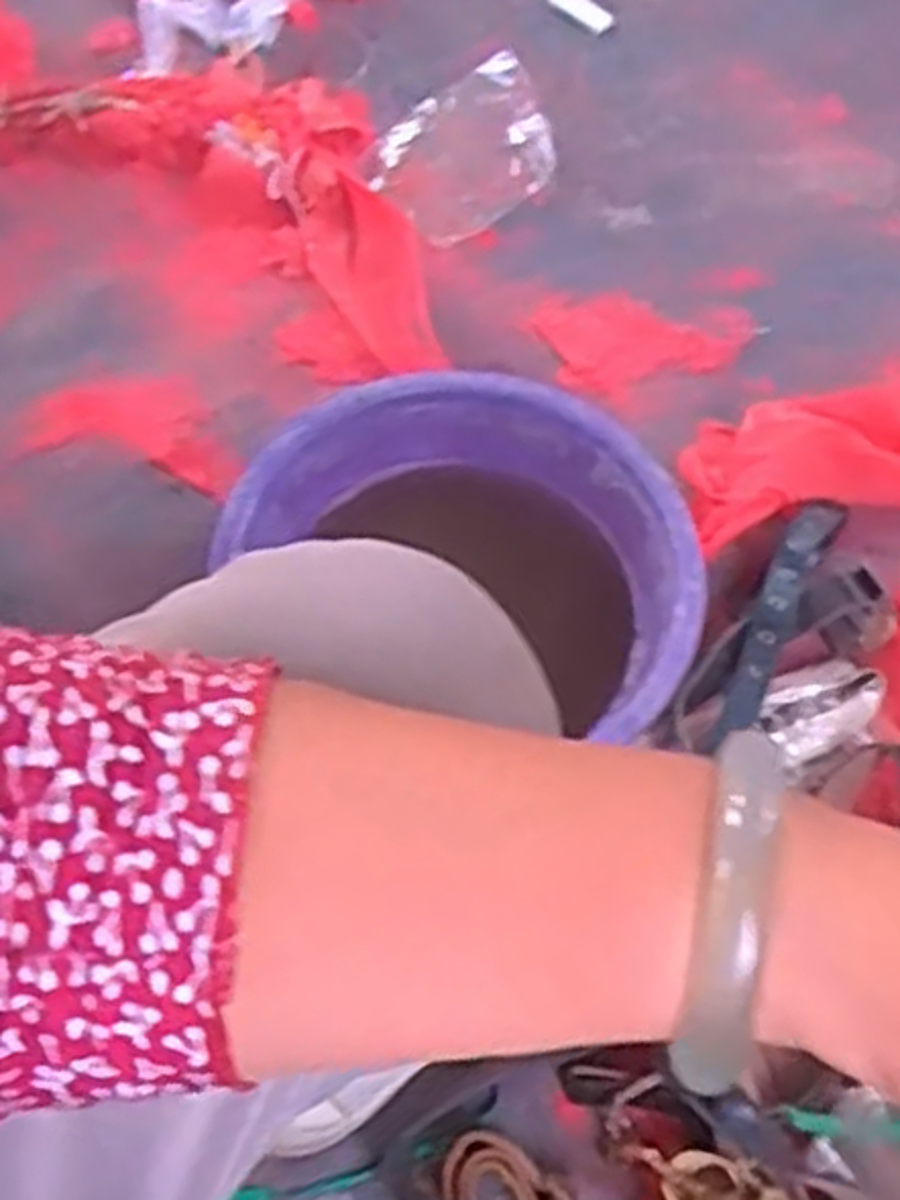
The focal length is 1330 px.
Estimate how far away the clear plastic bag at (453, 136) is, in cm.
112.0
